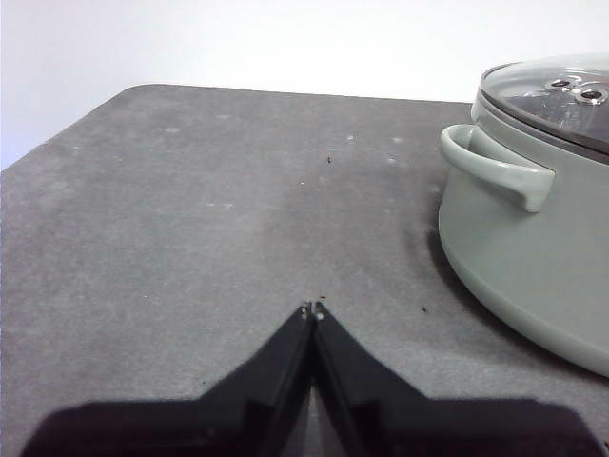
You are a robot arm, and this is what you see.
- How far away from the viewer does the point at (246, 236) sit?
A. 54.2 cm
B. 37.7 cm
C. 77.9 cm
D. 112.0 cm
- B.
- which is nearer, the point at (98, 49) or the point at (345, 226)
A. the point at (98, 49)
B. the point at (345, 226)
- B.
- Please determine how far apart the point at (345, 226) and the point at (572, 275) are.
A. 32.9 cm
B. 20.0 cm
C. 12.1 cm
- B.
- Report the depth value at the point at (121, 70).
A. 22.2 cm
B. 40.5 cm
C. 73.8 cm
- C.
- Estimate the camera's range to the point at (572, 275).
A. 23.1 cm
B. 16.2 cm
C. 11.4 cm
- A.
